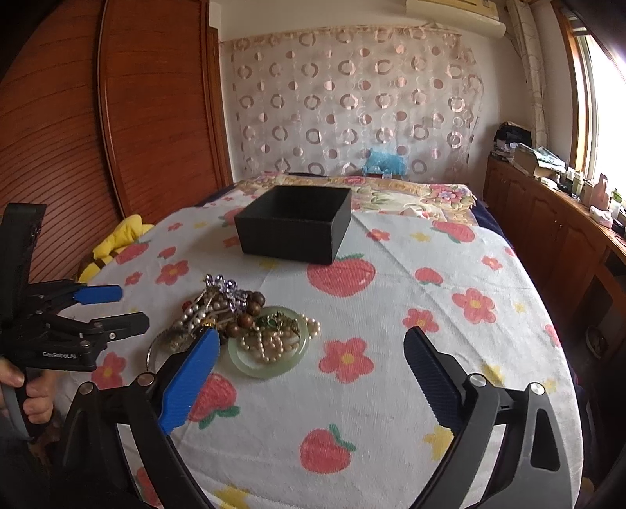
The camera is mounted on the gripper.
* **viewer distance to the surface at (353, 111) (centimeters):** 172.1
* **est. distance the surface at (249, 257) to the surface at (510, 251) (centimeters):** 40.1
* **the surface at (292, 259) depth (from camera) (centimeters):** 29.9
